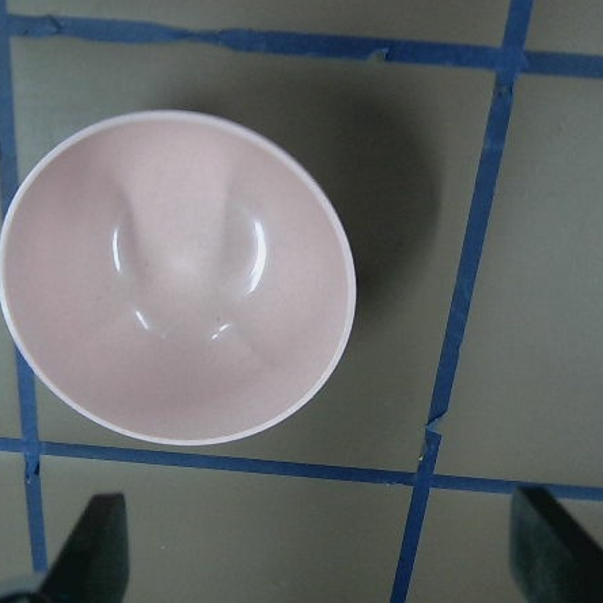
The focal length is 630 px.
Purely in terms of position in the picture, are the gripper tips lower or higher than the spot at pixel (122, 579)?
higher
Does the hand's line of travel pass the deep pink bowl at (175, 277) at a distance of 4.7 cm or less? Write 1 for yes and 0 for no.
0
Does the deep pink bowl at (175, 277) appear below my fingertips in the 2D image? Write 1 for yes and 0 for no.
0
